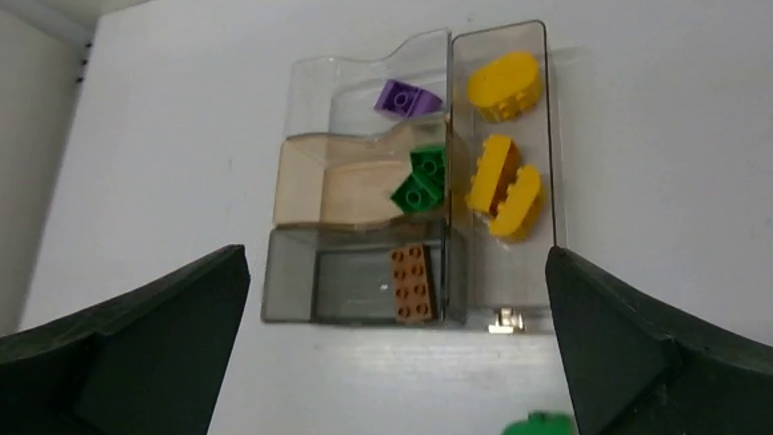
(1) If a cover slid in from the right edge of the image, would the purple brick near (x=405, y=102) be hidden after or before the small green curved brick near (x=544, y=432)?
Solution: after
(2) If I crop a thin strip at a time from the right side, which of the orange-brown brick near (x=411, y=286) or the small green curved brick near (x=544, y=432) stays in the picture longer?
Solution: the orange-brown brick
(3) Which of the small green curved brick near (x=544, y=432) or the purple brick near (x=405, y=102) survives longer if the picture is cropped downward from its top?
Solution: the small green curved brick
